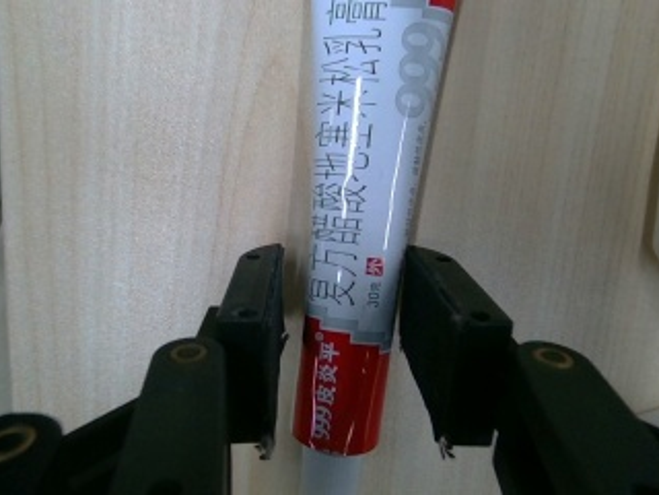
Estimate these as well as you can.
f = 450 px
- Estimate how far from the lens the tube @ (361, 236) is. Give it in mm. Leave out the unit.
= 97
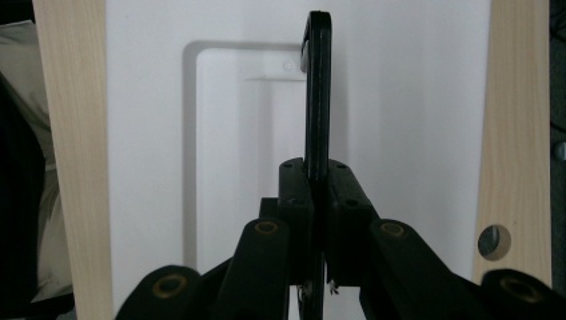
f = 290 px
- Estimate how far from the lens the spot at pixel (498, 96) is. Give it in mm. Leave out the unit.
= 368
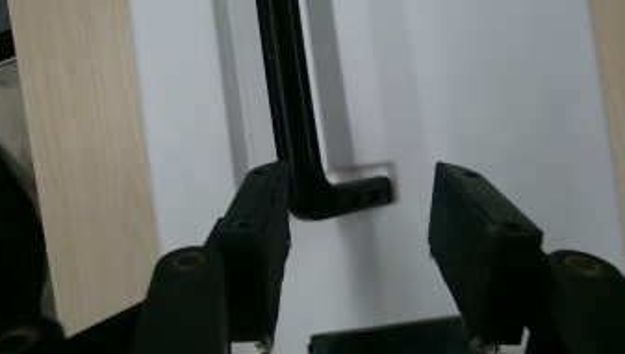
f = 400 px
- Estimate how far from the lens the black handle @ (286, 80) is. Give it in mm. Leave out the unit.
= 142
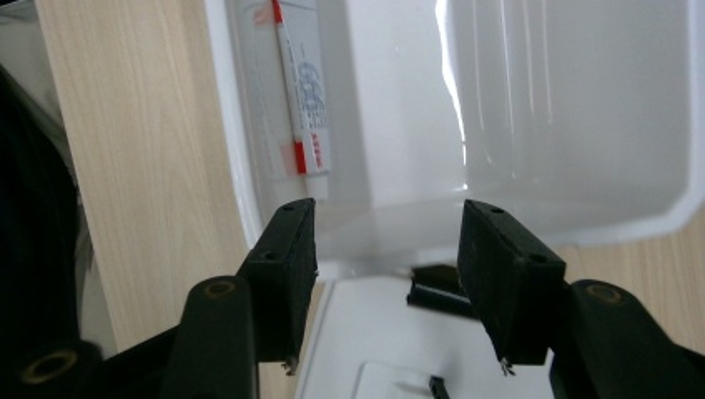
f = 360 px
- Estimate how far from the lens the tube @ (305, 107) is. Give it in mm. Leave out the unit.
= 234
